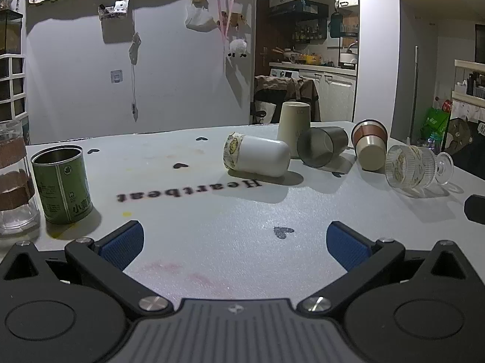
<question>Tell me how wide the white cup near x=258, y=155 is.
A: 0.06 meters
B: 0.20 meters
C: 0.11 meters
D: 0.37 meters</question>
<answer>A: 0.06 meters</answer>
<question>Actual length of the white cup near x=258, y=155, please.
A: 0.04 meters
B: 0.11 meters
C: 0.17 meters
D: 0.07 meters</question>
<answer>B: 0.11 meters</answer>
<question>Checking: how far is the brown-banded cup near x=369, y=144 from my camera right now?
A: 0.15 meters
B: 0.26 meters
C: 0.81 meters
D: 0.46 meters</question>
<answer>D: 0.46 meters</answer>
<question>When you look at this photo, can you tell me which of the two, the white table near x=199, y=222 or the beige cup near x=293, y=120, is positioned farther away from the camera that took it?
A: the beige cup
B: the white table</question>
<answer>A: the beige cup</answer>
<question>what is distance of the dark grey cup near x=323, y=146 to the camera
A: 0.48 meters
B: 0.95 meters
C: 0.25 meters
D: 1.85 meters</question>
<answer>A: 0.48 meters</answer>
<question>Does the white cup near x=258, y=155 or the green tin sit farther from the camera?
A: the green tin
B: the white cup</question>
<answer>B: the white cup</answer>
